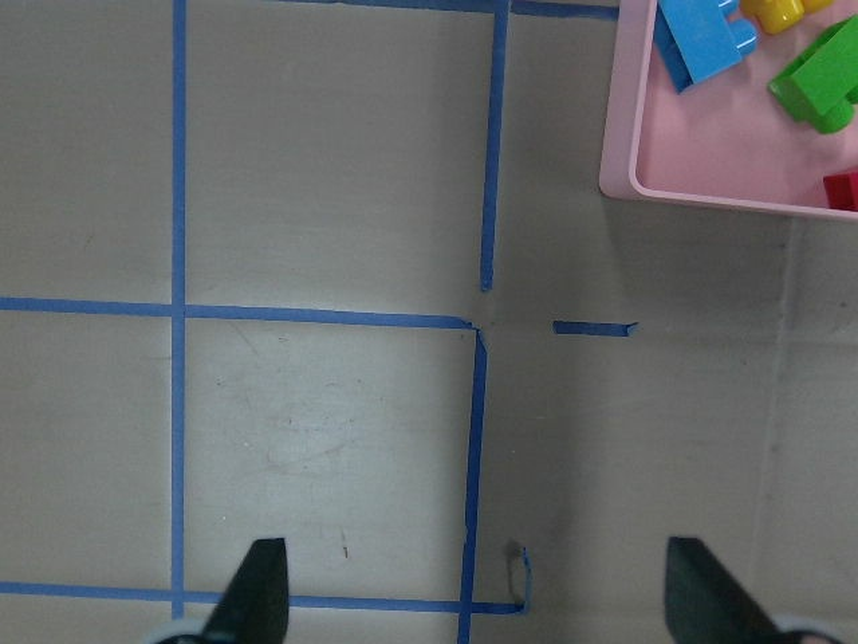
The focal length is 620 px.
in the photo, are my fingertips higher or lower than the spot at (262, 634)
higher
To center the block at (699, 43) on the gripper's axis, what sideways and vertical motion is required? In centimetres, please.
right 17.2 centimetres, up 22.2 centimetres
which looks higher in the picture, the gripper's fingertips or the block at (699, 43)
the block at (699, 43)
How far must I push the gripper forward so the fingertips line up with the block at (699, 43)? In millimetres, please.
303 millimetres
